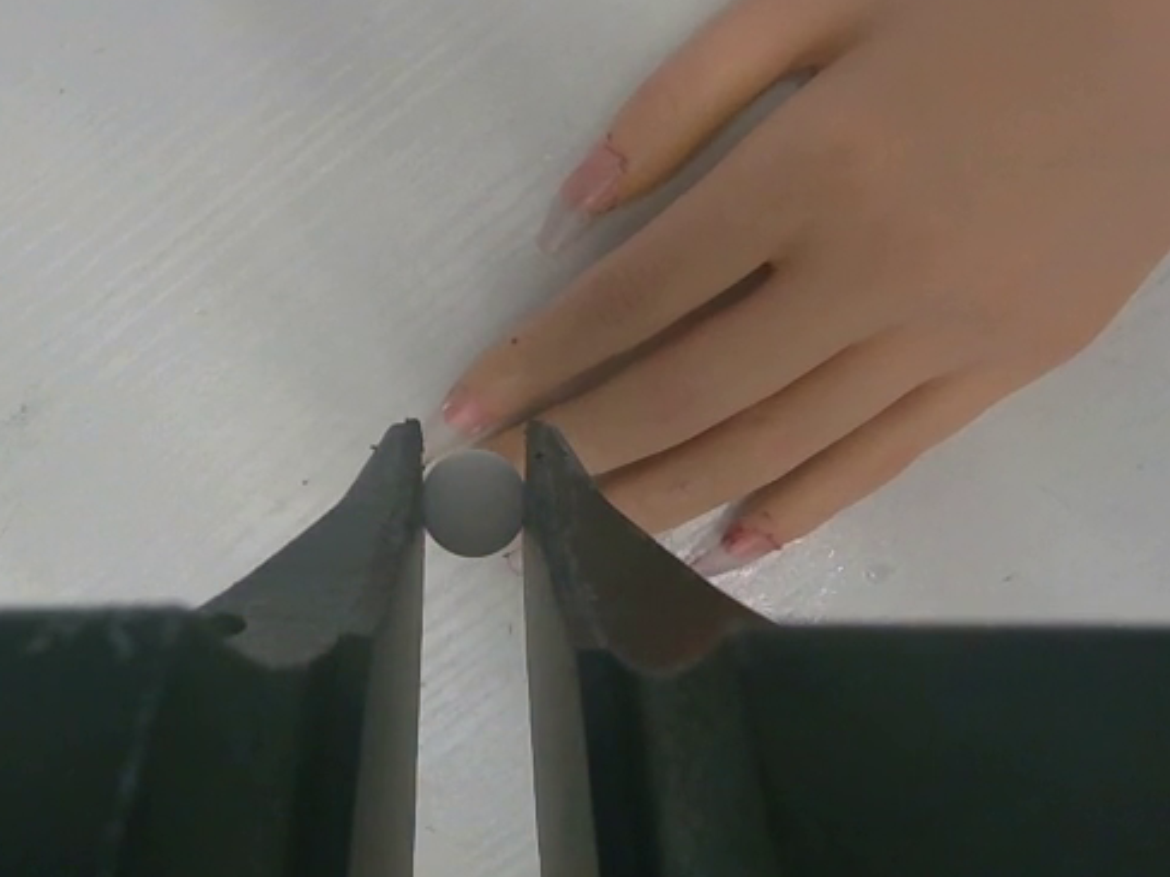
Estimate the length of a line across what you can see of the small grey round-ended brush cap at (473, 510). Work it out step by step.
Physical size ≈ 1.4 cm
Endpoints: (473, 452), (473, 556)
Size in the image = 556 - 452 = 104 px
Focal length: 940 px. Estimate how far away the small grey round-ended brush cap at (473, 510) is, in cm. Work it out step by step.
Depth = focal length · physical size / size in the image = 940 · 1.4 / 104 = 12.7 cm
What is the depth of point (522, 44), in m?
0.19
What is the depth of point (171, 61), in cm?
19.7
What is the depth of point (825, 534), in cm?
19.2
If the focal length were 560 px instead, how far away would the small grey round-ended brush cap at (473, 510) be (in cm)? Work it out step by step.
Depth = focal length · physical size / size in the image = 560 · 1.4 / 104 = 7.5 cm
